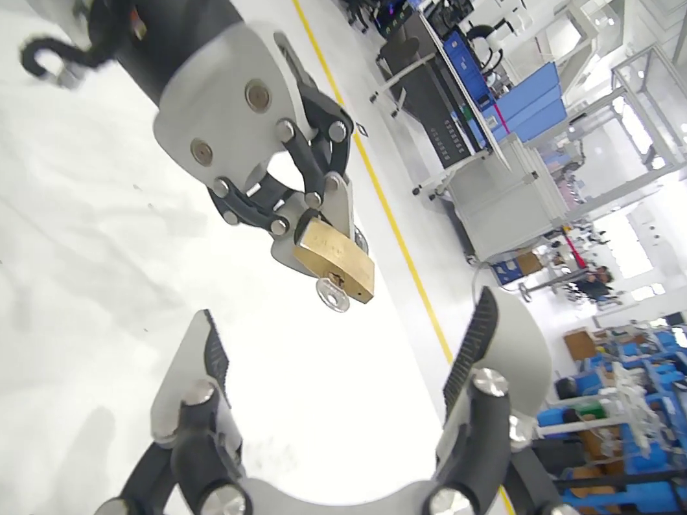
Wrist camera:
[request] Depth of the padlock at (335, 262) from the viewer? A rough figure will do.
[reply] Roughly 16cm from the viewpoint.
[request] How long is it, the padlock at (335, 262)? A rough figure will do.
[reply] 5cm end to end.
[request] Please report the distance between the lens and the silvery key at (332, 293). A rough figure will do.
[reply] 17cm, roughly.
